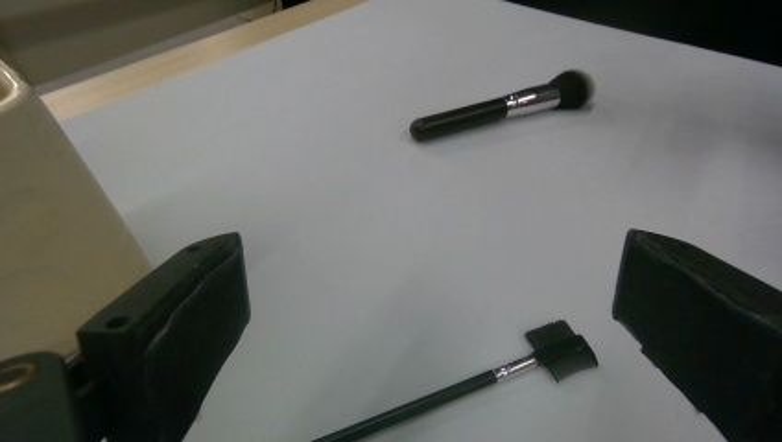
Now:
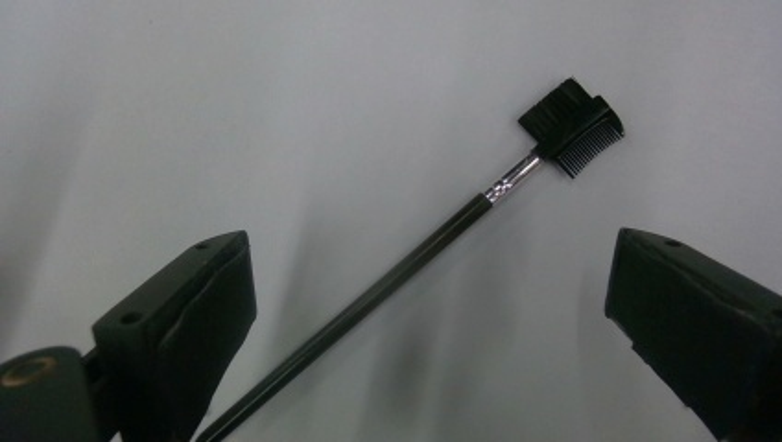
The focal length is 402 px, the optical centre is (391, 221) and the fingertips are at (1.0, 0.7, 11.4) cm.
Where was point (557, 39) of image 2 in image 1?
[557, 295]
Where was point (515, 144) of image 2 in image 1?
[520, 347]
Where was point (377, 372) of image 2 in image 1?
out of view
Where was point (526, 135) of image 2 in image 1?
[528, 343]
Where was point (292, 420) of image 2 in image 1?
out of view
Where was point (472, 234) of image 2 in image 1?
[477, 398]
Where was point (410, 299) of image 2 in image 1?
[418, 431]
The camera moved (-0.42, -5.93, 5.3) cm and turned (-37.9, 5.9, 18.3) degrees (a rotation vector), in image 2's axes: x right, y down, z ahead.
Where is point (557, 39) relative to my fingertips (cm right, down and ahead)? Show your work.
Same point in image 1: (557, 295)
Lens distortion: small
Corrected for the turn = (557, 295) rotated by (37.9, -5.9, -18.3) degrees = (500, -41)
Disparity in y = -41 - 39 = -80 px
Pixels from centre = -41 - 221 = -262 px
Depth = (focal length × move down - pixels from centre × move ahead) / disparity = (402 × (-5.93) - (-262) × 5.3) / (-80) = (-2383.86 - (-1388.6)) / (-80) = -995.26 / (-80) = 12.4 cm
Right of the camera = (x - centre x) × depth / focal length = (557 - 391) × 12.4 / 402 = 5.1 cm
Down from the camera = (y - centre y) × depth / focal length = (39 - 221) × 12.4 / 402 = -5.6 cm
Offset = (right, down, depth) - fingertips = (5.1, -5.6, 12.4) - (1.0, 0.7, 11.4) = (4.1, -6.3, 1.0) cm
Is that point where the fingertips would close? no
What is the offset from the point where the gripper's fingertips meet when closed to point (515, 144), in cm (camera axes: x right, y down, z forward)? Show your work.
Same point in image 1: (520, 347)
Lens distortion: small
Corrected for the turn = (520, 347) rotated by (37.9, -5.9, -18.3) degrees = (469, 33)
Disparity in y = 33 - 144 = -111 px
Pixels from centre = 33 - 221 = -188 px
Depth = (focal length × move down - pixels from centre × move ahead) / disparity = (402 × (-5.93) - (-188) × 5.3) / (-111) = (-2383.86 - (-996.4)) / (-111) = -1387.46 / (-111) = 12.5 cm
Right of the camera = (x - centre x) × depth / focal length = (515 - 391) × 12.5 / 402 = 3.9 cm
Down from the camera = (y - centre y) × depth / focal length = (144 - 221) × 12.5 / 402 = -2.4 cm
Offset = (right, down, depth) - fingertips = (3.9, -2.4, 12.5) - (1.0, 0.7, 11.4) = (2.9, -3.1, 1.1) cm
Is that point where the fingertips would close? no
